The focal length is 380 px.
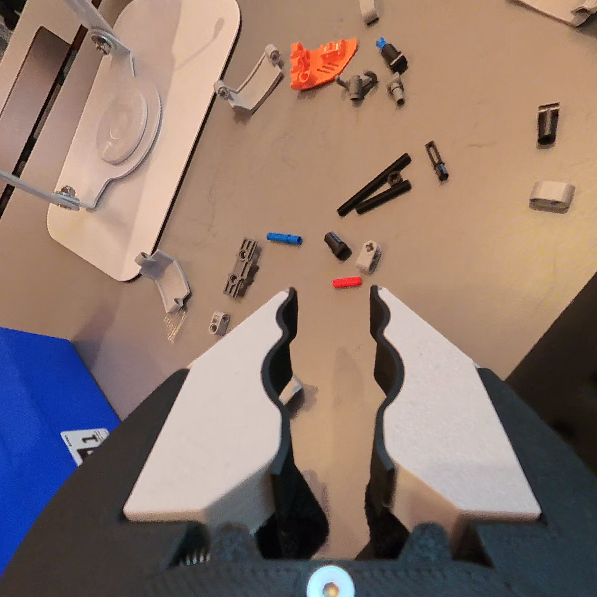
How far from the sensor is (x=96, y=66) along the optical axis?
40.0 cm

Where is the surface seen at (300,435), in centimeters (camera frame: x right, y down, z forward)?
(0.2, 7.6, 20.3)

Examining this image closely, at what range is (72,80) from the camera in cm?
42.2

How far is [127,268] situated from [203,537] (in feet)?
0.920

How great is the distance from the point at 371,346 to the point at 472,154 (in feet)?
0.346

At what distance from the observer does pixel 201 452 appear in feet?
0.237

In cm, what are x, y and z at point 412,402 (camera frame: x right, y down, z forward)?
(2.6, 2.3, 8.0)

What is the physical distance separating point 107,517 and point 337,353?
0.484 feet

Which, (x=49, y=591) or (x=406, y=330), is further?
(x=406, y=330)

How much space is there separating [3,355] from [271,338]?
255 mm

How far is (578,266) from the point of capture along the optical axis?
0.147m

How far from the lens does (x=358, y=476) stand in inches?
7.06

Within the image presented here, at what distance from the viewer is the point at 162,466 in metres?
0.070

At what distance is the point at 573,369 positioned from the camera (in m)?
0.125

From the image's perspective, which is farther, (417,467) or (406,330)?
(406,330)

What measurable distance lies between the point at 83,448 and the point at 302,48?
10.97 inches

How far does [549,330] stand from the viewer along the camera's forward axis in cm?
14.1

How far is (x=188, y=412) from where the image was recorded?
8.2 centimetres

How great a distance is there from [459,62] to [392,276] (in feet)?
0.371

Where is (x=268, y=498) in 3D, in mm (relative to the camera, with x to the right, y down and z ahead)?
(-5, 38, 69)
